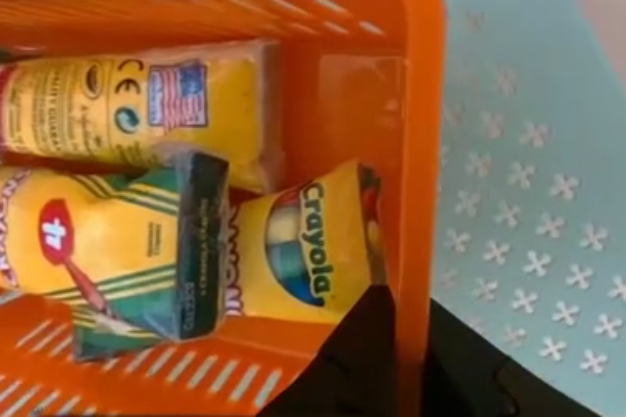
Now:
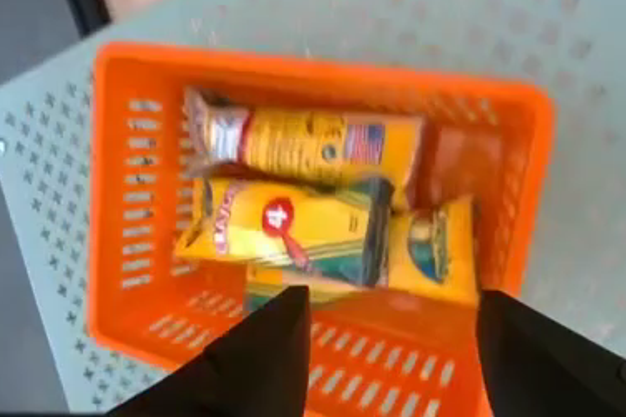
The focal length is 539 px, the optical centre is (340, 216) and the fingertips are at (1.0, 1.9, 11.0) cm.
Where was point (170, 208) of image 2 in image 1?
out of view
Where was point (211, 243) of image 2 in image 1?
out of view
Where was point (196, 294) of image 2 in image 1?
[29, 331]
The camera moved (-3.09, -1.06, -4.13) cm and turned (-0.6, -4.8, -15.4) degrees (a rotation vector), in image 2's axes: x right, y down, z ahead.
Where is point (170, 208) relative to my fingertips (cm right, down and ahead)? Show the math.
In image 1: out of view, so can't triangulate
Estimated depth ~ 22.5 cm
Right of the camera = (x - centre x) * depth / focal length = (170 - 340) * 22.5 / 539 = -7.1 cm
Down from the camera = (y - centre y) * depth / focal length = (208 - 216) * 22.5 / 539 = -0.3 cm
Offset = (right, down, depth) - fingertips = (-7.1, -0.3, 22.5) - (1.0, 1.9, 11.0) = (-8.1, -2.2, 11.5) cm
Between the fingers? no
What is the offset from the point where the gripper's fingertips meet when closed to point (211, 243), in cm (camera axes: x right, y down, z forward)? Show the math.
In image 1: out of view, so can't triangulate
Estimated depth ~ 20.3 cm
Right of the camera = (x - centre x) * depth / focal length = (211 - 340) * 20.3 / 539 = -4.9 cm
Down from the camera = (y - centre y) * depth / focal length = (243 - 216) * 20.3 / 539 = 1.0 cm
Offset = (right, down, depth) - fingertips = (-4.9, 1.0, 20.3) - (1.0, 1.9, 11.0) = (-5.9, -0.9, 9.3) cm
Between the fingers? no
